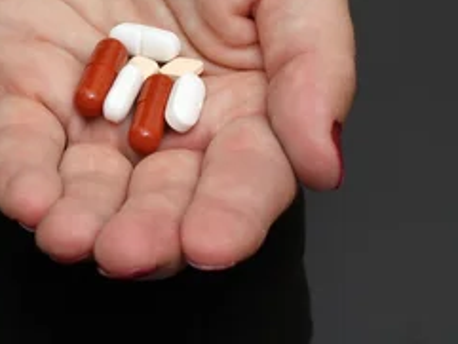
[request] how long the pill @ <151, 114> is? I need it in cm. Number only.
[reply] 1.9
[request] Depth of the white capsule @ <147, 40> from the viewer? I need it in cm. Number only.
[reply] 57.2
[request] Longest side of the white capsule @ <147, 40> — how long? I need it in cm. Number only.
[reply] 1.7
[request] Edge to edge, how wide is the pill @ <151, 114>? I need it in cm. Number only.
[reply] 0.7
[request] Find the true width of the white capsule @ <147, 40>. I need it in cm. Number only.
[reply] 0.7
